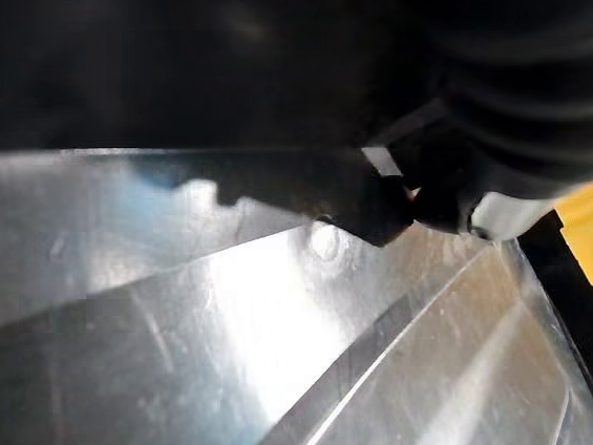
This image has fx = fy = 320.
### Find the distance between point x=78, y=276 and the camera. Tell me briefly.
The camera is separated from point x=78, y=276 by 6.2 centimetres.

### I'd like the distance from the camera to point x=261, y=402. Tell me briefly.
Point x=261, y=402 is at a depth of 7.7 centimetres.

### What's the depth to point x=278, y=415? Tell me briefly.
Point x=278, y=415 lies at roughly 7.9 centimetres from the camera.

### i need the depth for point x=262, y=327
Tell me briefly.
Point x=262, y=327 appears at a camera distance of 8.2 centimetres.

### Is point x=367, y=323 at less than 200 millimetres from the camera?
yes

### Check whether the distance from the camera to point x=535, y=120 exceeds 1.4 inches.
yes

